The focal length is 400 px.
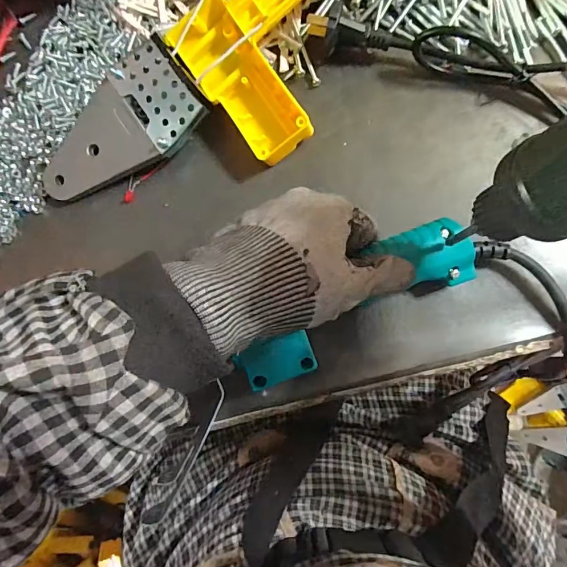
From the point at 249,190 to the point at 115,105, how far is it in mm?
113

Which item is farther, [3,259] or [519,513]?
[519,513]

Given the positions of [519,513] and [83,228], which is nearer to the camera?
[83,228]

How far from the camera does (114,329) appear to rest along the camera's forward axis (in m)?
0.15

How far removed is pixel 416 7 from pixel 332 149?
12.0 centimetres

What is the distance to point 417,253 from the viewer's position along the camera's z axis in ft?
0.78

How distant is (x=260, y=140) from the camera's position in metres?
0.29

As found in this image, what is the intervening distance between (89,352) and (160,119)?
0.20 metres

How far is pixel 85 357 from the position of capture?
0.14 m

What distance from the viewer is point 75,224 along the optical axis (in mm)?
310

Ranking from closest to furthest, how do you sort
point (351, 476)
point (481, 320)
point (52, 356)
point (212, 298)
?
point (52, 356)
point (212, 298)
point (481, 320)
point (351, 476)

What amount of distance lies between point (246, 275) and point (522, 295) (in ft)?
0.65

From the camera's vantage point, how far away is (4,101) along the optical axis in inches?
12.78

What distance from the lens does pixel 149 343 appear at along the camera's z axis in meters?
0.16

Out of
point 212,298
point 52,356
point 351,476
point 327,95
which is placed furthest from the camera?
point 351,476

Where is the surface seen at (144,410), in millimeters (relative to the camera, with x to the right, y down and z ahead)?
(-55, 50, 157)

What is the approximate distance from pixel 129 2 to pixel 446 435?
1.594 ft

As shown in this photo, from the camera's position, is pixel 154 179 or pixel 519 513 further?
pixel 519 513

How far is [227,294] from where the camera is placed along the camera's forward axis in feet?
0.55

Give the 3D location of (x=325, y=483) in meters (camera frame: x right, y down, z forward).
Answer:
(0.036, 0.168, 0.334)

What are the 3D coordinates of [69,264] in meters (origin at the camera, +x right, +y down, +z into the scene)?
(-0.167, -0.015, 0.311)

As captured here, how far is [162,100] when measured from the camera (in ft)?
0.91

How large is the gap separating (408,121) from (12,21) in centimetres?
33.6
